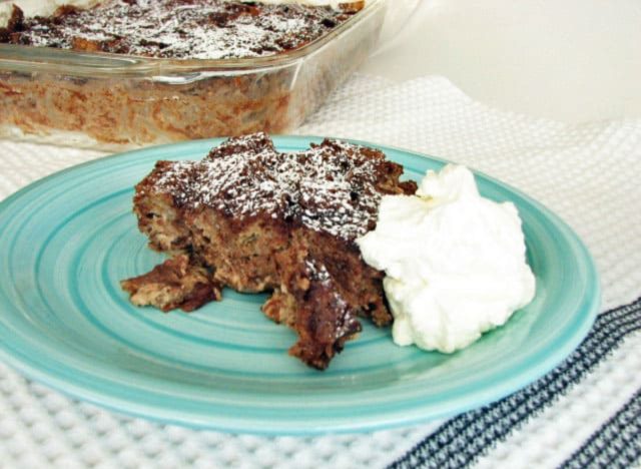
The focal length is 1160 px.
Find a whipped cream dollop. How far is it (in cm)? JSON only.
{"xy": [449, 261], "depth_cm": 39.2}
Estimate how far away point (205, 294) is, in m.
0.430
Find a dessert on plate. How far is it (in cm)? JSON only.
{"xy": [270, 235], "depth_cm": 41.9}
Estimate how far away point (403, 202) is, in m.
0.414
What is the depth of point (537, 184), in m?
0.575
